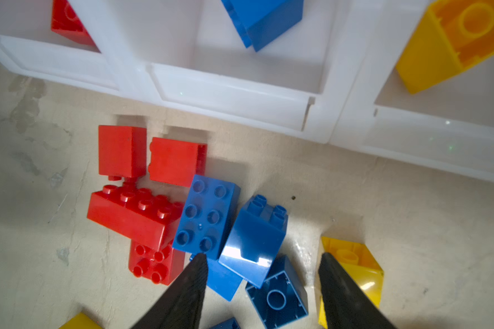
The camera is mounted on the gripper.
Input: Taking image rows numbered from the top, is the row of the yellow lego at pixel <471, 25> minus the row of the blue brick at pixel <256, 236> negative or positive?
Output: negative
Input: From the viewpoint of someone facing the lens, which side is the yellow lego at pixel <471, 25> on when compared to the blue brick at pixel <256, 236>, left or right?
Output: left
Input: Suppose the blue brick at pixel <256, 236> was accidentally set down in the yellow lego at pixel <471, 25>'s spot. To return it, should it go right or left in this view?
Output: left
